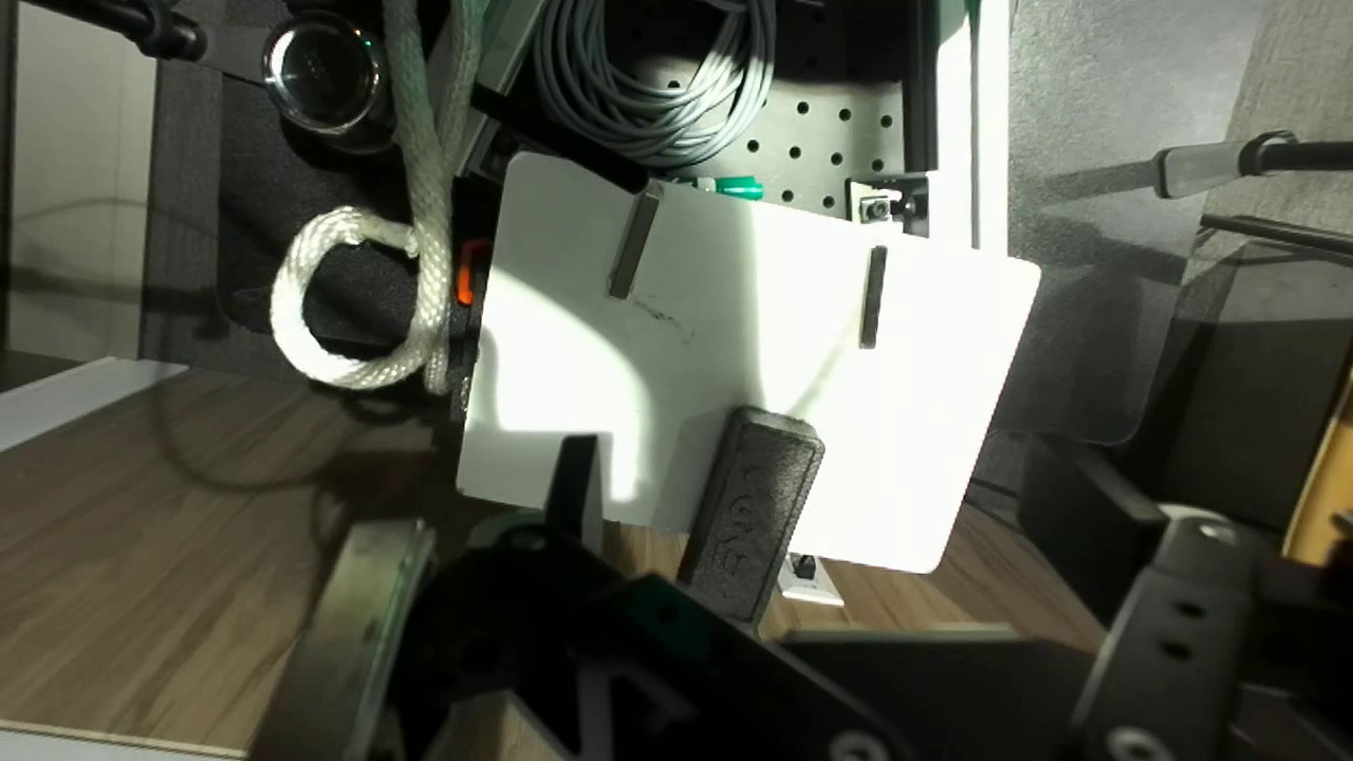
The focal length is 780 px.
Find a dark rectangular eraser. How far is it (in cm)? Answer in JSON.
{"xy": [752, 508], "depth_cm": 43.9}
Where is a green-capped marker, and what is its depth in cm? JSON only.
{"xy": [740, 187], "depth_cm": 44.7}
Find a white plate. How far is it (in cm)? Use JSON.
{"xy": [909, 443], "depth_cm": 46.5}
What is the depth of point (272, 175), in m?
0.451
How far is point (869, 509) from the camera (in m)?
0.475
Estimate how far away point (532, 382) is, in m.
0.438
